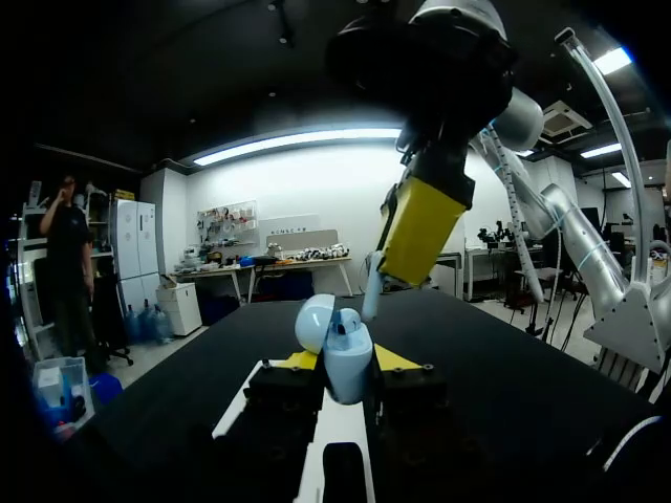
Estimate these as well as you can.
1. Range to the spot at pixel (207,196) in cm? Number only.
306
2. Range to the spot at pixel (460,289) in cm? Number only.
254
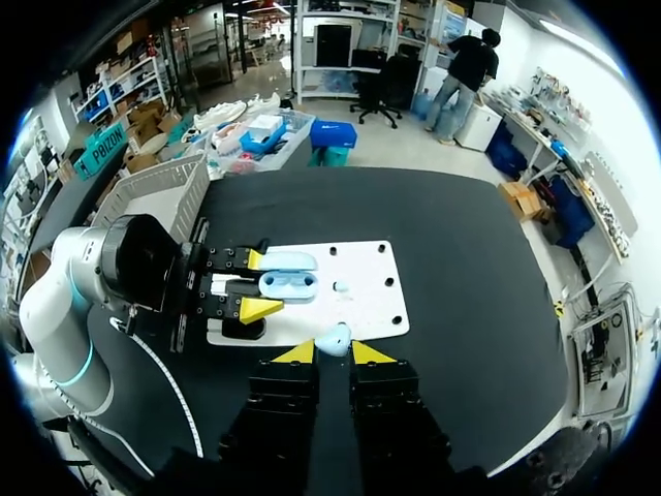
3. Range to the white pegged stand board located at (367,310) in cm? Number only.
31
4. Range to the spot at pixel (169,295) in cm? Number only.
15
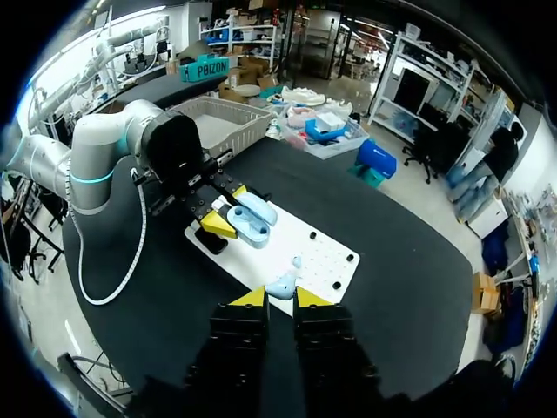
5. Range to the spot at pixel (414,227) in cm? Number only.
39
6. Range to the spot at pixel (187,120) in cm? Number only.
16
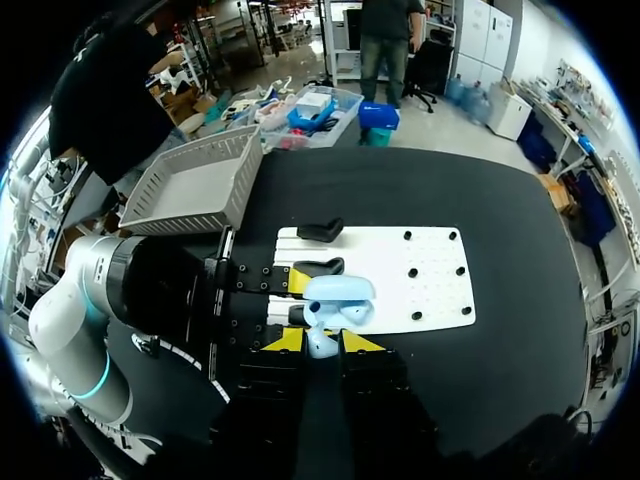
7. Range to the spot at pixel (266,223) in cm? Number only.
35
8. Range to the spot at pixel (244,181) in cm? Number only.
36
